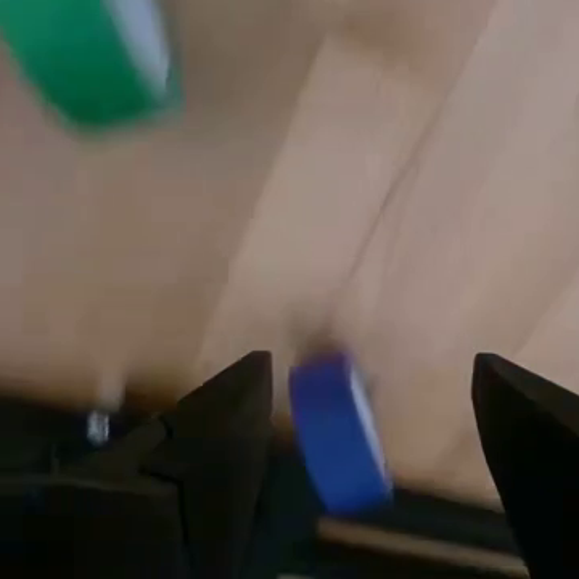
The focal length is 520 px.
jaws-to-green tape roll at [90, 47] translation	Left: 63 mm, up: 66 mm, forward: 30 mm
